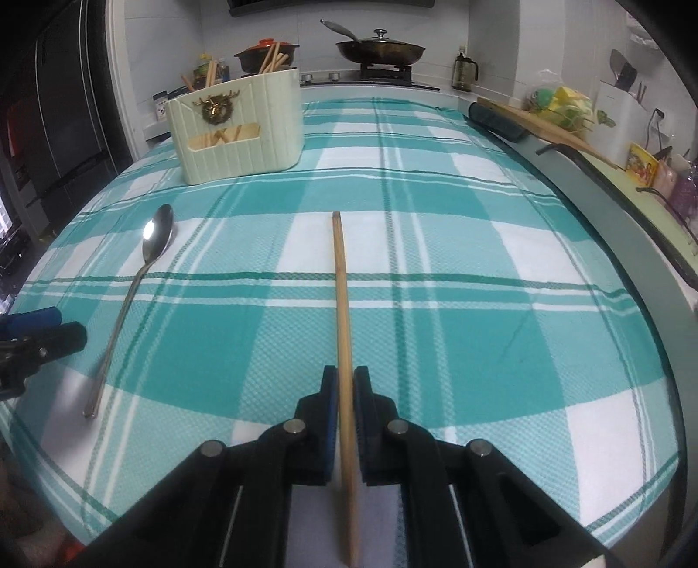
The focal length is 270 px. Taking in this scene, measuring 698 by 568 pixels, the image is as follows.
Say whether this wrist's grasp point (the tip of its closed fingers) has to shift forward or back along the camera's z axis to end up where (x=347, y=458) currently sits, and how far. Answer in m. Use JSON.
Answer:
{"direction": "back", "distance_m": 0.031}

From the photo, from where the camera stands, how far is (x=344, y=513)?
0.085 m

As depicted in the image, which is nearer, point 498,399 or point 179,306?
point 498,399

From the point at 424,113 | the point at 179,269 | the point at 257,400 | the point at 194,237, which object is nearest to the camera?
the point at 257,400

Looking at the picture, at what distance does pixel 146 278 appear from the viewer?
17.5cm

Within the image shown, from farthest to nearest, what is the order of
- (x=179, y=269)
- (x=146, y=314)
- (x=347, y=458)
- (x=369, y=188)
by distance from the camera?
(x=369, y=188) > (x=179, y=269) > (x=146, y=314) > (x=347, y=458)

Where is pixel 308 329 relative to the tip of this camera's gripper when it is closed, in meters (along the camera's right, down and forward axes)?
(-0.021, -0.022, 0.017)

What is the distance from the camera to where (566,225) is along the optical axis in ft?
0.715

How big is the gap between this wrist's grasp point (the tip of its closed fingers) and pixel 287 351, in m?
0.033

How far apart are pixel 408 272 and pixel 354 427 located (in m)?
0.106

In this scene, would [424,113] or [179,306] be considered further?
[424,113]

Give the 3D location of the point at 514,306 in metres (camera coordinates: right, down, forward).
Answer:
(0.112, 0.002, 0.151)

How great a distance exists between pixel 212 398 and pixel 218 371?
0.62 inches

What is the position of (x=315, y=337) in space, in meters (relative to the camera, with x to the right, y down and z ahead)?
(-0.015, 0.019, 0.143)

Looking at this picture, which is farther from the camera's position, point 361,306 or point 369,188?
point 369,188

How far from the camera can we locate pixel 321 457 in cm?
6.7

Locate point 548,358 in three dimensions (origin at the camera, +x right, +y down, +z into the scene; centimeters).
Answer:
(12.2, 3.4, 12.4)

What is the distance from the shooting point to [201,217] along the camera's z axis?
0.228 m

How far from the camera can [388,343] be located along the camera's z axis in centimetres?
13.9

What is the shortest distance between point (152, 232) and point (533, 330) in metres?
0.308

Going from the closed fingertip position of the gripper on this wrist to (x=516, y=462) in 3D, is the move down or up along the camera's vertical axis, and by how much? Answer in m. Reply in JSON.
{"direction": "down", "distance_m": 0.039}

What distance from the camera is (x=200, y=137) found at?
0.236 metres

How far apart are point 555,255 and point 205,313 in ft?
0.929

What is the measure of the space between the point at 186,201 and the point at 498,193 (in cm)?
35.8

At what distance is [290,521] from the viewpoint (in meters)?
0.082

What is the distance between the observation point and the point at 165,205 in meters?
0.204

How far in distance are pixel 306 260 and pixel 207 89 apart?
0.763 feet
